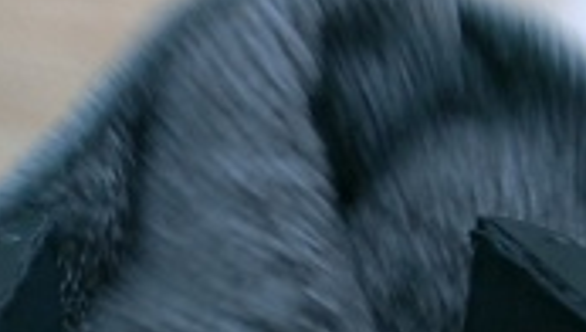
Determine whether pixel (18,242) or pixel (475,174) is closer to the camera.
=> Pixel (18,242).
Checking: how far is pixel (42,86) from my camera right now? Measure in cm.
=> Approx. 22 cm.
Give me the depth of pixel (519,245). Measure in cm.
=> Approx. 10 cm.
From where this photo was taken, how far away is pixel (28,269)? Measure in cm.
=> Approx. 9 cm.
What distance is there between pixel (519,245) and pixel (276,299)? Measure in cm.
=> Approx. 5 cm.
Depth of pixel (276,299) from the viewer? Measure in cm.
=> Approx. 14 cm.
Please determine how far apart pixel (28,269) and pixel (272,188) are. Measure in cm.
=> Approx. 8 cm.
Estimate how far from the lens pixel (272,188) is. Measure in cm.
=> Approx. 16 cm.
